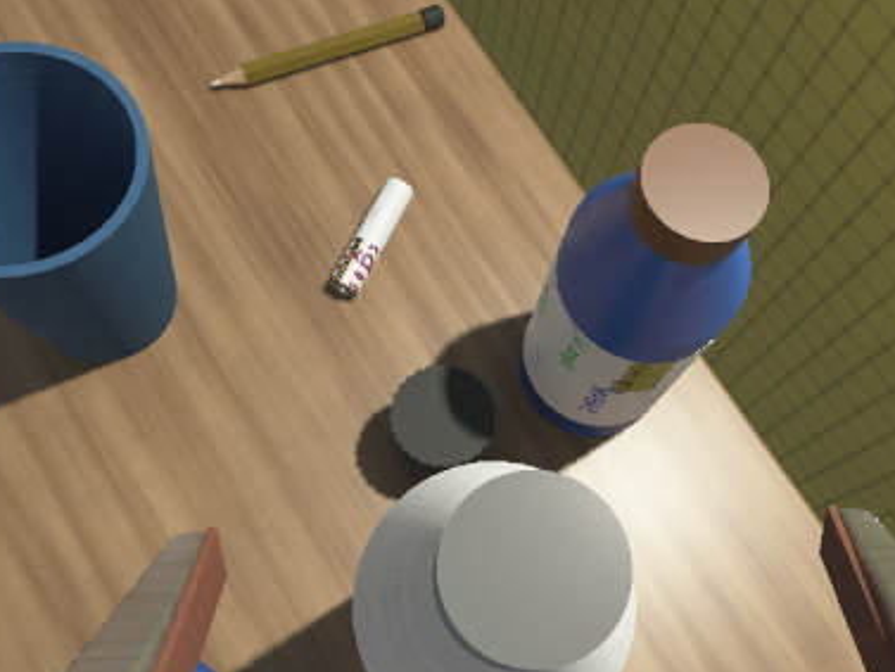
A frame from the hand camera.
Side of the cup seen at <32, 193> with respect to the end effector: left or right? -> Left.
The bottle seen at <644, 281>, relative to the gripper: left side or right side? -> Right.
Along the direction of approach, how far does the cap seen at <440, 421> lie ahead of the tips? Give it in centimeters. -> 18.2 centimetres.
Which ways, and how much each, should the gripper shift so its fingertips land on the bottle seen at <504, 599>? Give it in centimeters. -> Left: 0.3 centimetres; down: 4.0 centimetres; forward: 3.3 centimetres.
